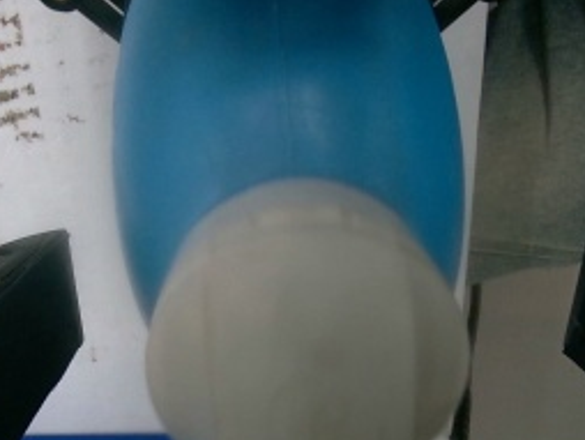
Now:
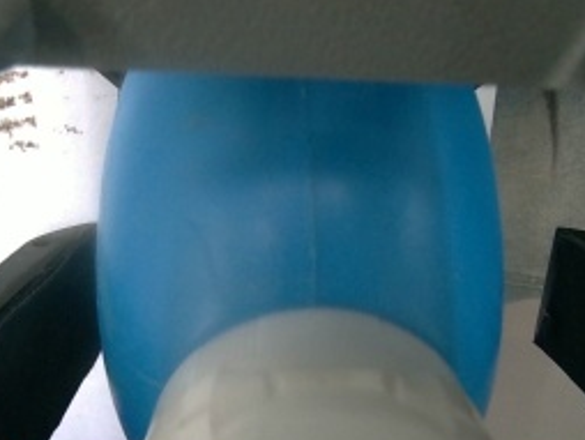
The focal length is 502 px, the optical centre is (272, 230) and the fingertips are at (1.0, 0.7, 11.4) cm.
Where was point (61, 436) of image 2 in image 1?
[71, 416]
